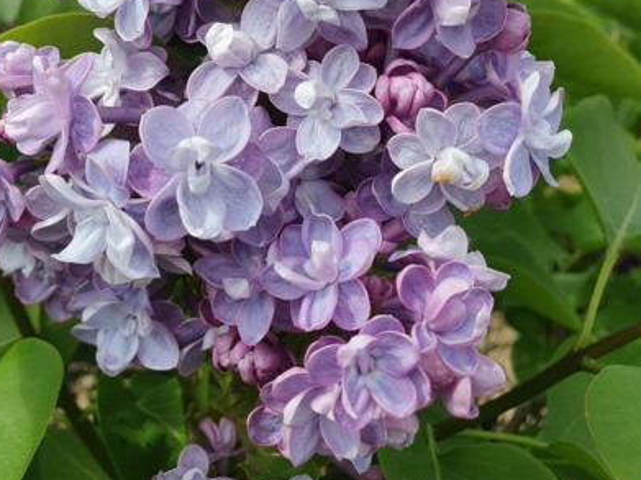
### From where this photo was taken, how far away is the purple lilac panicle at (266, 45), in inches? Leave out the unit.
12.4

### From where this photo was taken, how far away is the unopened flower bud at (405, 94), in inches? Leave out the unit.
12.1

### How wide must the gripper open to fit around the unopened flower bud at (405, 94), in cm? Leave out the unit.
1.2

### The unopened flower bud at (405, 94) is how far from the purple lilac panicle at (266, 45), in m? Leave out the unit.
0.030

